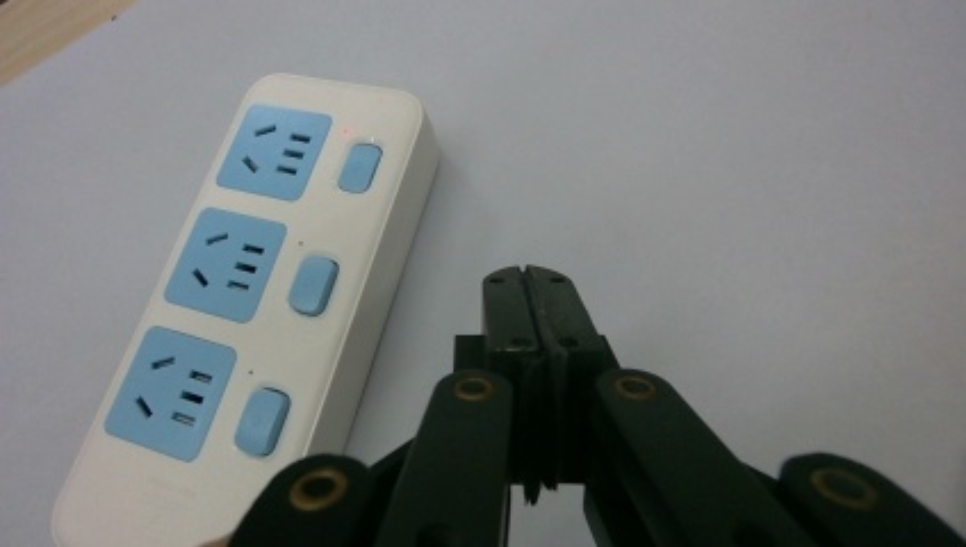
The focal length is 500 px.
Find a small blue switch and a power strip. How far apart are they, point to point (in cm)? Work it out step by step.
Small blue switch: at (267, 409), depth ≈ 14.1 cm
Power strip: at (235, 390), depth ≈ 14.6 cm
Offset in the image plane ≈ 1.2 cm
Depth offset = 14.6 - 14.1 = 0.5 cm
Total distance = √(offset in the image plane² + depth offset²) = √(1.2² + 0.5²) = 1.3 cm
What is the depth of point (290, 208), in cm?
16.2
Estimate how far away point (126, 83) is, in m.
0.233
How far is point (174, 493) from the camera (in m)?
0.139
